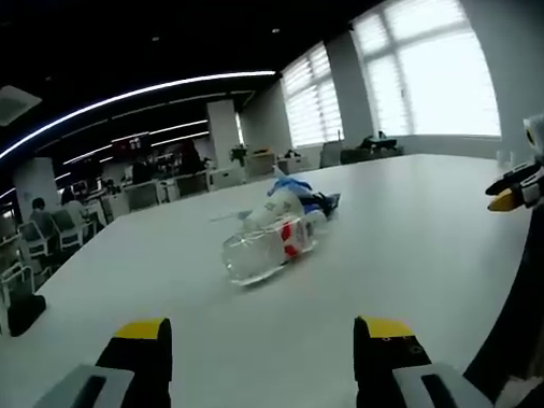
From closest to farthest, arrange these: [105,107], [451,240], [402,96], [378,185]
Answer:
[451,240], [378,185], [402,96], [105,107]

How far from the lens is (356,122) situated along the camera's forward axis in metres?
3.124

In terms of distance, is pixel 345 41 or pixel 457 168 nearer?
pixel 457 168

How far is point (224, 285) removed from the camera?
0.870ft

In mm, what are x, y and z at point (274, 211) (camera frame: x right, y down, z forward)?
(4, 12, 352)

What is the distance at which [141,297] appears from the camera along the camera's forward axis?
252mm

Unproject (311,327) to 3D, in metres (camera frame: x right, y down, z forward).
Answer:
(0.035, 0.107, 0.175)

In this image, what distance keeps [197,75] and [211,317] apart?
4.756 metres

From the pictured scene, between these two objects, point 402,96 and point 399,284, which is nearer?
point 399,284

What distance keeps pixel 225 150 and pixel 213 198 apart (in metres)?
5.081

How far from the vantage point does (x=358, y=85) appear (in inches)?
111.83

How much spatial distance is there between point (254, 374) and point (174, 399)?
0.065 metres

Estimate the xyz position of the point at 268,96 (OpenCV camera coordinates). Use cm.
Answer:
(-8.9, -286.8, 559.1)

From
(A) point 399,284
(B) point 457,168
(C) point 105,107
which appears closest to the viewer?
(A) point 399,284

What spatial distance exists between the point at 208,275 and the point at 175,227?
325 millimetres

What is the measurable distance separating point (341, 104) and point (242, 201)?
3.273 meters

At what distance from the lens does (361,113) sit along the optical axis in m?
2.961

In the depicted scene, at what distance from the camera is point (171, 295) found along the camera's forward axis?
254 millimetres

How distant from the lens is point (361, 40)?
2.447 meters

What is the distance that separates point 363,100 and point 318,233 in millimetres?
3151

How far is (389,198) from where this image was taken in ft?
1.683

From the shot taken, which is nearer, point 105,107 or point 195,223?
point 195,223

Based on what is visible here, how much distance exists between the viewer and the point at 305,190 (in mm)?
548
